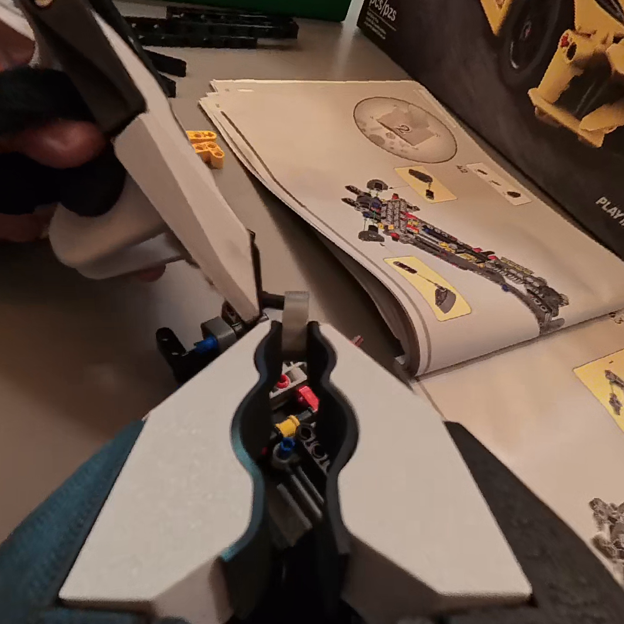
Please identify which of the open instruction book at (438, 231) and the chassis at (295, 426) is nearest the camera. chassis
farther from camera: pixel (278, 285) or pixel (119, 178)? pixel (278, 285)
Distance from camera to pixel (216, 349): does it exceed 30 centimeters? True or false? false
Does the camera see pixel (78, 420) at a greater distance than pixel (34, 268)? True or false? false
